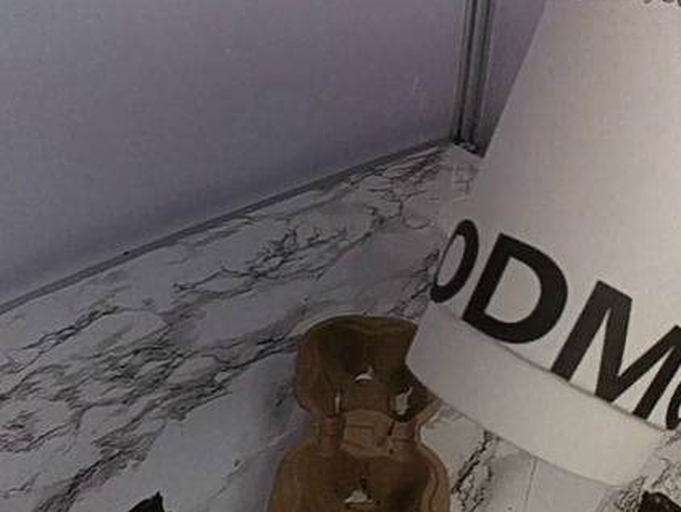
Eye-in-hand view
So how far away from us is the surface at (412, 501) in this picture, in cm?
approx. 32.4 centimeters
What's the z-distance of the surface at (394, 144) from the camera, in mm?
approx. 782 millimeters
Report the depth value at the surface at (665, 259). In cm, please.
approx. 8.2 centimeters
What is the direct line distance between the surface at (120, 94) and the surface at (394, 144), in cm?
approx. 41.0 centimeters
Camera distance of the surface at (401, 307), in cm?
approx. 49.8 centimeters
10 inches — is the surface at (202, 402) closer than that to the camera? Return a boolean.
false
